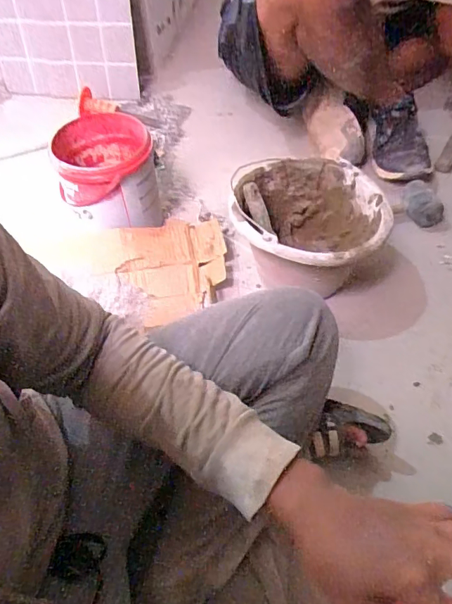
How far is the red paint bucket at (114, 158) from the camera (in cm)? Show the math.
Edge pixels: (88, 88), (89, 224)
Real size: about 25.2 cm
Apparent size = sqrt((89 - 88)^2 + (224 - 88)^2) = 136 px
Focal length: about 460 px
Depth = focal length * real size / apparent size = 460 * 25.2 / 136 = 85.2 cm
